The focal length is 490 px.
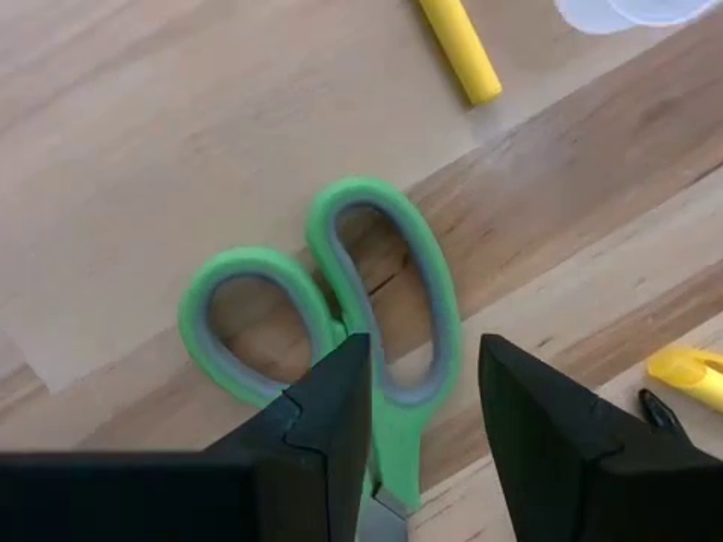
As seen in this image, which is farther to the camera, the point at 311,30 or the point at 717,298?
the point at 717,298

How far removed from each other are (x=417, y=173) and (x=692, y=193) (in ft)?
0.292

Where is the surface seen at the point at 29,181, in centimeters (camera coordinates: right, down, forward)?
(-8.8, -2.4, 13.3)

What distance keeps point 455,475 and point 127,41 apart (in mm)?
158

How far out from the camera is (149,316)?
0.140 metres

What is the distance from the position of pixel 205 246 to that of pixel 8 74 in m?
0.065

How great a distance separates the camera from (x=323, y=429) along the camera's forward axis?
0.064 meters

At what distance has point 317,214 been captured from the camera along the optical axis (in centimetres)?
13.3

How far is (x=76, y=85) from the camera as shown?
0.429 ft

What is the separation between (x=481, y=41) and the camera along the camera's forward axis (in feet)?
0.449

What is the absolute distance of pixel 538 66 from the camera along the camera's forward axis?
0.139 m

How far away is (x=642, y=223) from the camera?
0.488ft

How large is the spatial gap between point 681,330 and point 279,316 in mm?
131

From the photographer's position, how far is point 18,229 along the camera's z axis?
5.29 inches

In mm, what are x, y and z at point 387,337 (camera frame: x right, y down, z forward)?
(8, 20, 147)

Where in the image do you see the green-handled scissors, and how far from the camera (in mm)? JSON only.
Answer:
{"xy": [353, 315], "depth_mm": 138}

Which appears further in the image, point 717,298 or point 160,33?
point 717,298
